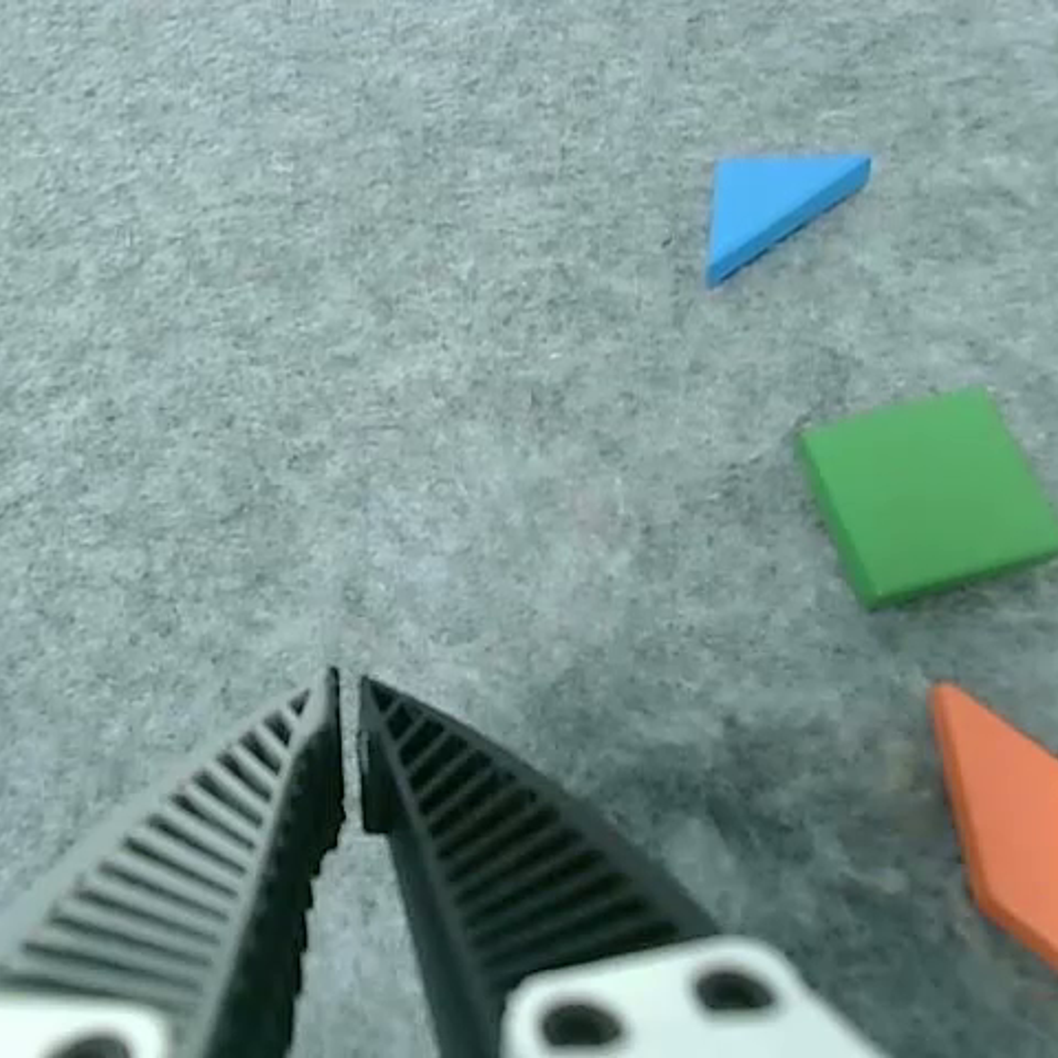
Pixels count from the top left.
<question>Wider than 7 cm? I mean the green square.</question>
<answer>No</answer>
